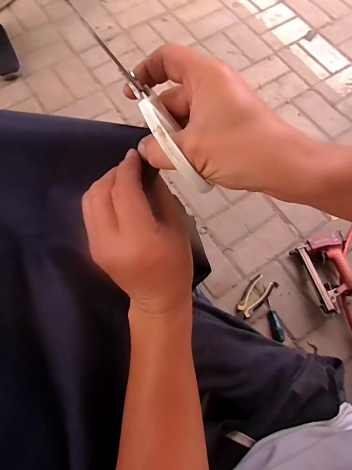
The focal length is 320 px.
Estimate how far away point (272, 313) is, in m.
0.809
